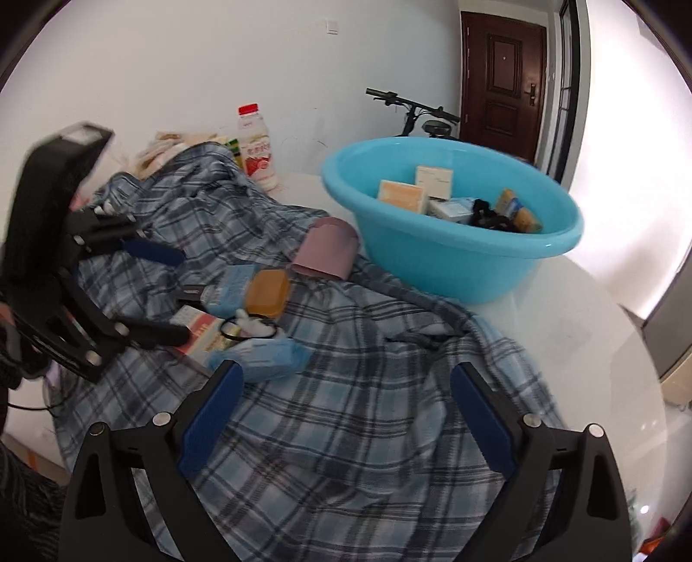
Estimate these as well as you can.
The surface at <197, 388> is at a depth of 8.2 inches.
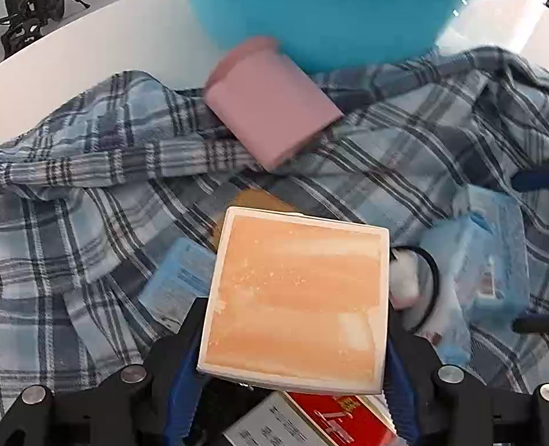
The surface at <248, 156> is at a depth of 7.7 inches.
